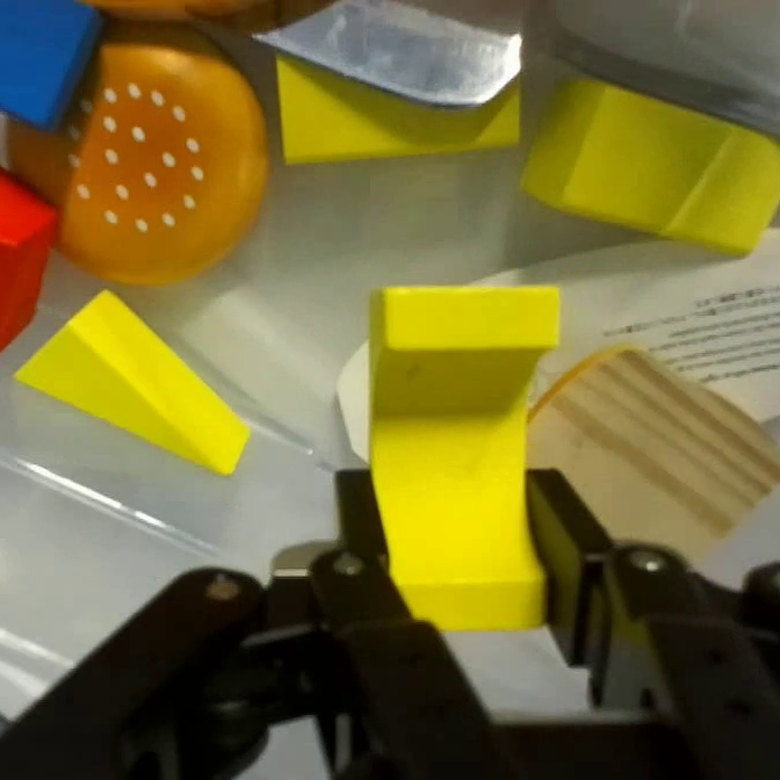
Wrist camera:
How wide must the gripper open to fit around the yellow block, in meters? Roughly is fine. 0.03 m.
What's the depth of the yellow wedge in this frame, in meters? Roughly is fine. 0.24 m.
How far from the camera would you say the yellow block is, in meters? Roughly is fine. 0.17 m.
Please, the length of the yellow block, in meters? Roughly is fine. 0.06 m.
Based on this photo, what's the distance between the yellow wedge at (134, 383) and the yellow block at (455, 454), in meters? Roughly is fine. 0.10 m.
